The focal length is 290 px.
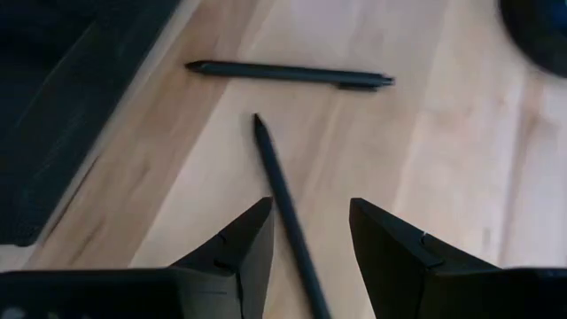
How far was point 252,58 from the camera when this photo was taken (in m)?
0.195

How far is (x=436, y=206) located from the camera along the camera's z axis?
0.200 m

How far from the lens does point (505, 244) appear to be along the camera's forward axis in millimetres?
206

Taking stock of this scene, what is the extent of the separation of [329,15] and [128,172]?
17.9 centimetres

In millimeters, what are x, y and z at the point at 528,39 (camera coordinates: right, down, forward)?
(211, -106, 250)

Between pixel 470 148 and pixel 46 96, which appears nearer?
pixel 46 96

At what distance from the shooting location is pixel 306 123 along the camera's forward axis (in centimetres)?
19.3

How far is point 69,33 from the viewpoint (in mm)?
170

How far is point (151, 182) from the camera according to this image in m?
0.162

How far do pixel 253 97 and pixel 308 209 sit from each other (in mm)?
81

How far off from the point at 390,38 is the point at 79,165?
0.231 m

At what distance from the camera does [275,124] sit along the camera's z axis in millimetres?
187

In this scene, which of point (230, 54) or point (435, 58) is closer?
point (230, 54)

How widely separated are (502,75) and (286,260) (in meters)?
0.242

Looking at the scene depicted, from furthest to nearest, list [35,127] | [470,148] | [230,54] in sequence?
[470,148]
[230,54]
[35,127]

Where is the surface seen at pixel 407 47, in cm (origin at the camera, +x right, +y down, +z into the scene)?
(9.6, -9.0, 22.9)

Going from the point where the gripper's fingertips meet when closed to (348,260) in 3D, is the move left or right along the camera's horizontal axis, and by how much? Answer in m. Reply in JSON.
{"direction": "right", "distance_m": 0.026}

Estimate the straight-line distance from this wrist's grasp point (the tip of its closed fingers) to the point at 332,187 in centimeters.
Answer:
7.9

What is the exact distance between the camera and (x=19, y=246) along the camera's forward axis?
0.464ft

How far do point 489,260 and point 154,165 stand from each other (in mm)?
232

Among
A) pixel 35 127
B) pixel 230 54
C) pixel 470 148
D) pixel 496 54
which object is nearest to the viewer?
pixel 35 127

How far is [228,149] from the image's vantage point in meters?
0.176

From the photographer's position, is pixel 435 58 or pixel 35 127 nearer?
pixel 35 127

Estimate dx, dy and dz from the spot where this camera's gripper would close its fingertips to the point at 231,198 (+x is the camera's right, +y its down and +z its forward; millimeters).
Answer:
(-45, 4, 61)

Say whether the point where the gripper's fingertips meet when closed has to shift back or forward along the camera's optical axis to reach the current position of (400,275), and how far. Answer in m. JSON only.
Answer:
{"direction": "back", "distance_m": 0.041}

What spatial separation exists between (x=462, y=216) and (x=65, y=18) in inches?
11.45

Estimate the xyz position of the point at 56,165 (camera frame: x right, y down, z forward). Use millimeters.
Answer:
(-125, 3, 152)
